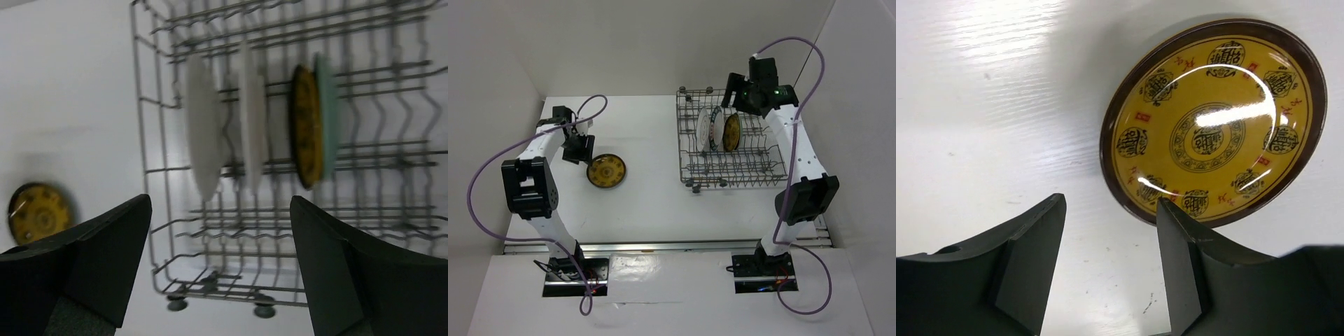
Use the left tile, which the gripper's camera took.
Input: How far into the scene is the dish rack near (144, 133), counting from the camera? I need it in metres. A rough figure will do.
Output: 0.47 m
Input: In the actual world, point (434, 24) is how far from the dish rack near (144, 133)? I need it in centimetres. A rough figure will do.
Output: 44 cm
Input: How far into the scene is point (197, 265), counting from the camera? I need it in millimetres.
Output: 456 mm
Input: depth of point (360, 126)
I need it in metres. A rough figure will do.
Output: 0.38 m
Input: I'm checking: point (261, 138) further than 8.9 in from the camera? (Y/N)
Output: Y
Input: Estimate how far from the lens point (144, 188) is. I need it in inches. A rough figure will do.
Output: 19 in
